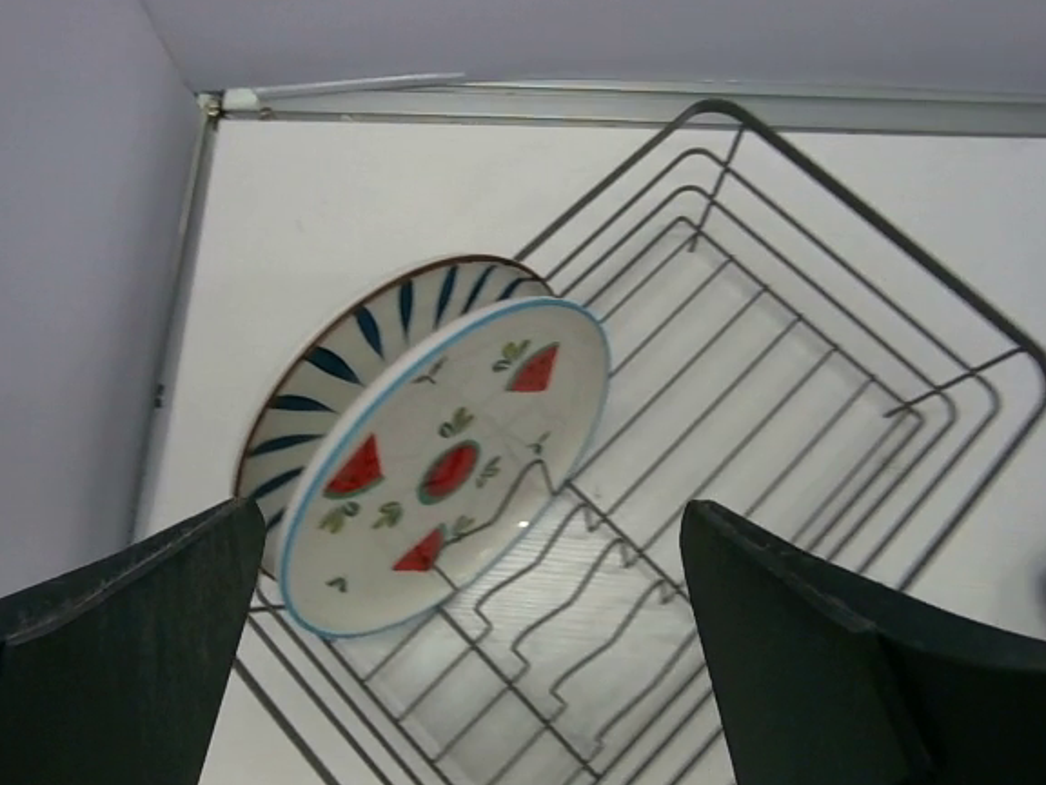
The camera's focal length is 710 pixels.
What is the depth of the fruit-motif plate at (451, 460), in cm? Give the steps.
Physical span ≈ 19.1 cm
Opposite edges: (293, 614), (591, 316)
Span in the image = √((591 - 293)² + (614 - 316)²) = 421 px
Distance from the camera = focal length · physical span / span in the image = 710 · 19.1 / 421 = 32.2 cm
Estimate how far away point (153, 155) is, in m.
0.530
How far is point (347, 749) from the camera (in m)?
0.419
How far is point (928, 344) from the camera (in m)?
0.484
